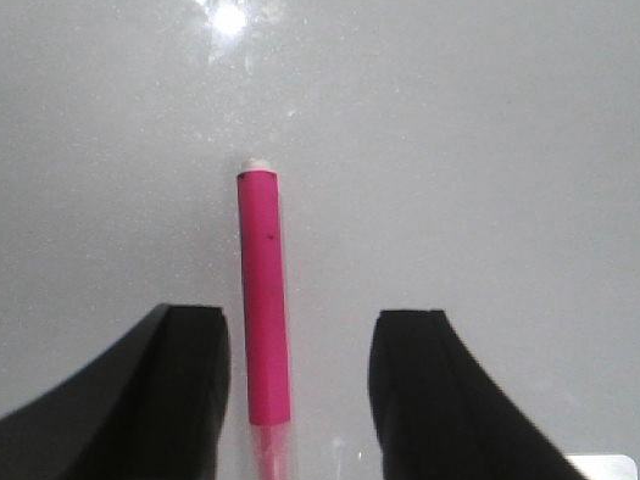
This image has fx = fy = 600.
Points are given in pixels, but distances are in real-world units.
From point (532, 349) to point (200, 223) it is 0.137 m.
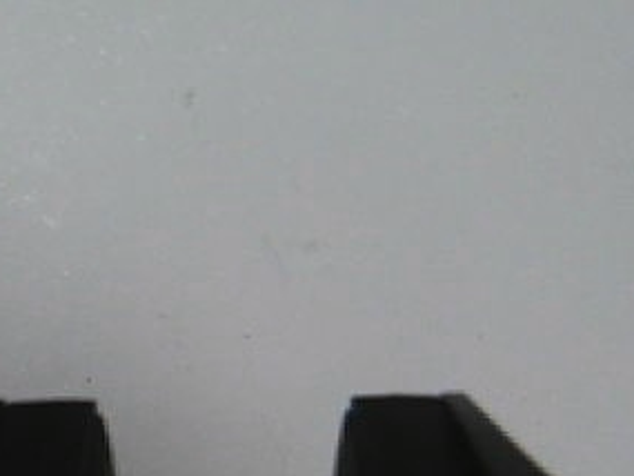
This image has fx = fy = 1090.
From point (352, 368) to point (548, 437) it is 0.058 m.
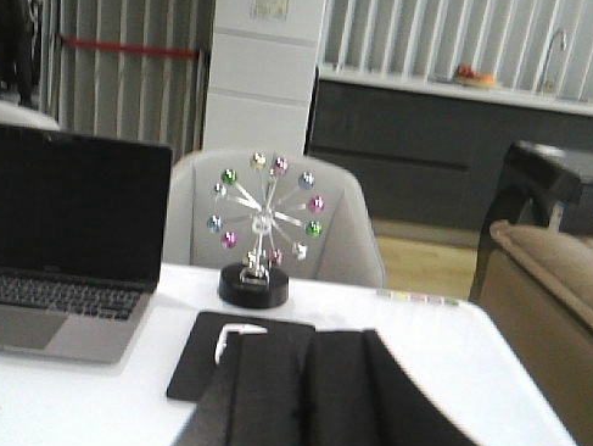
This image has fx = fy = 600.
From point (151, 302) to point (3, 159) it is 0.287 m.
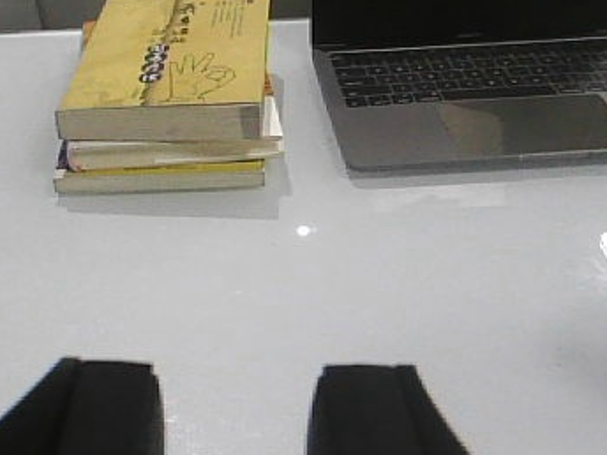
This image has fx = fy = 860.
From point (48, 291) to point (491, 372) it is 0.267 m.
